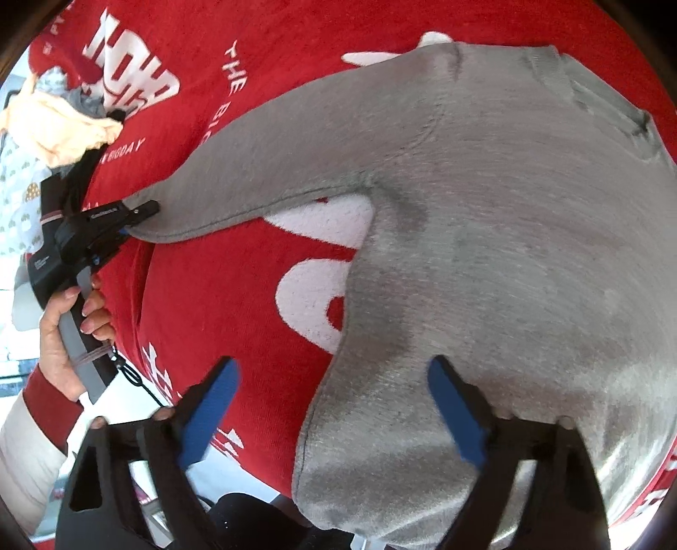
**Where along the depth axis is the spot at (550, 347), counting from the camera? Report lengths in cm.**
10.7

**How far apart are the spot at (338, 92) and the spot at (550, 347) in real space, point to point? Report lengths in cm.**
24.8

**Estimate the distance from the camera to the spot at (440, 463). Report lengths in cm.**
12.2

**What's the distance between the spot at (207, 279) and the spot at (440, 463)? Report lengths in cm.**
22.8

